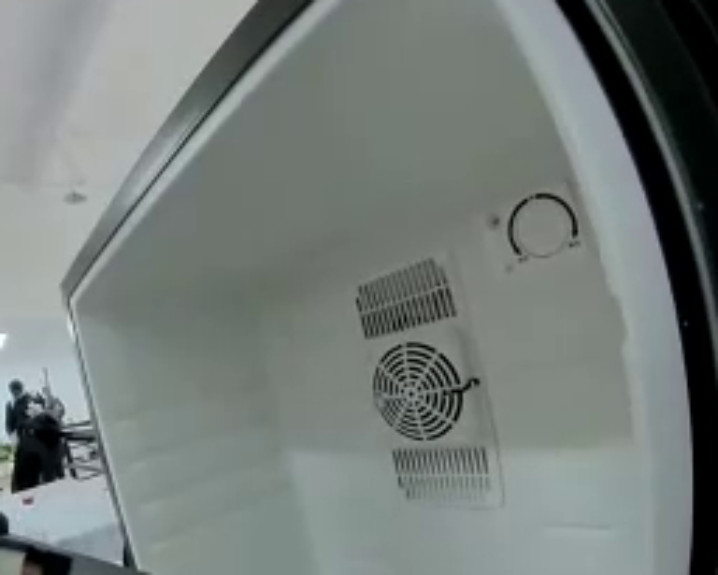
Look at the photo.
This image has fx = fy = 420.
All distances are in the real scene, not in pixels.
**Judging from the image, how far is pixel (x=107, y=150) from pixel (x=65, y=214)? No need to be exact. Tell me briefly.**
The estimated distance from pixel (x=65, y=214) to pixel (x=107, y=150) is 903 millimetres.

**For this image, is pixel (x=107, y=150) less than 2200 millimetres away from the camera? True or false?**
false

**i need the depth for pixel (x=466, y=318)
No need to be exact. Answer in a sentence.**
As far as I can tell, pixel (x=466, y=318) is 359 millimetres from the camera.

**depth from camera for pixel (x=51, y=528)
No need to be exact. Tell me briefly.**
Pixel (x=51, y=528) sits 868 millimetres from the camera.

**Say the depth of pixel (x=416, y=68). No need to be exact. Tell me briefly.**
Measured from the camera, pixel (x=416, y=68) is 183 millimetres away.

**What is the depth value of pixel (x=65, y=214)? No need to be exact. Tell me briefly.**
Pixel (x=65, y=214) has a depth from the camera of 3980 millimetres.

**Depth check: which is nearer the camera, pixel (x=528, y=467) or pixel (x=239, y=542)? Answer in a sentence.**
In this photo, of pixel (x=528, y=467) and pixel (x=239, y=542), the one closer to the camera is pixel (x=528, y=467).

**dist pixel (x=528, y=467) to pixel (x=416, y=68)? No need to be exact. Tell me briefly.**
The estimated distance from pixel (x=416, y=68) to pixel (x=528, y=467) is 287 millimetres.

